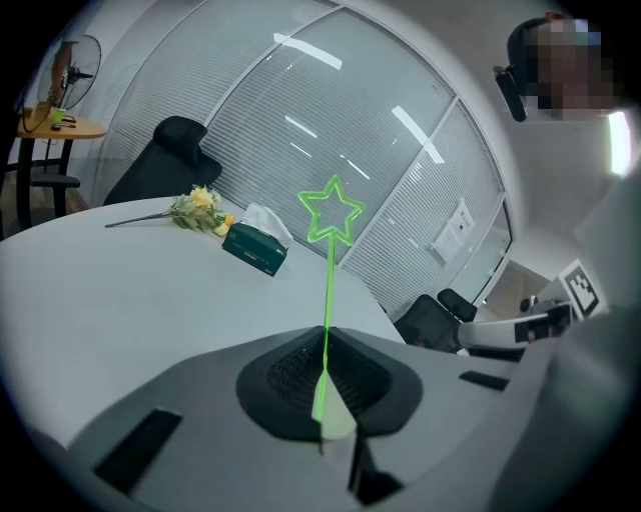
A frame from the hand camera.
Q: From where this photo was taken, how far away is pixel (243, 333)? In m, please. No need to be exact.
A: Its depth is about 0.21 meters.
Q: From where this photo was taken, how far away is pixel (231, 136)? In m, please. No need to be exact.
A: Its depth is about 0.59 meters.
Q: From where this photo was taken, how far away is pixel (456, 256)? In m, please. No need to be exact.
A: Its depth is about 1.09 meters.
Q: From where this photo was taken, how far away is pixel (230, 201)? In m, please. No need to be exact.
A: Its depth is about 0.71 meters.
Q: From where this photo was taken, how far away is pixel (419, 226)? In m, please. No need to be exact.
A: Its depth is about 0.93 meters.
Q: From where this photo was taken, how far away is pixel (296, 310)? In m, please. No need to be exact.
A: Its depth is about 0.34 meters.
